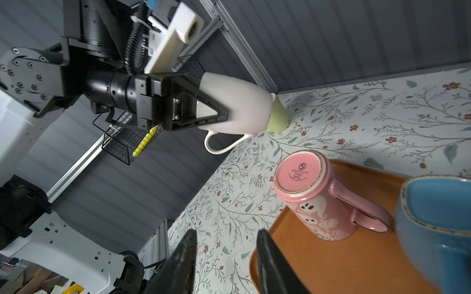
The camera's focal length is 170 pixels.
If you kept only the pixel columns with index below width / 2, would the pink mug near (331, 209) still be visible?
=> no
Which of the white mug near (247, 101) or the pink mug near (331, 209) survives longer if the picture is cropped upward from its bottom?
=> the white mug
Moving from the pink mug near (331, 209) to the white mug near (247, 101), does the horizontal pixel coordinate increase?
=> no
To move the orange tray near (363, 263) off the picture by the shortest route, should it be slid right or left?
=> right
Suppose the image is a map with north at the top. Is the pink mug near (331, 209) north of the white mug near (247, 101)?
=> no
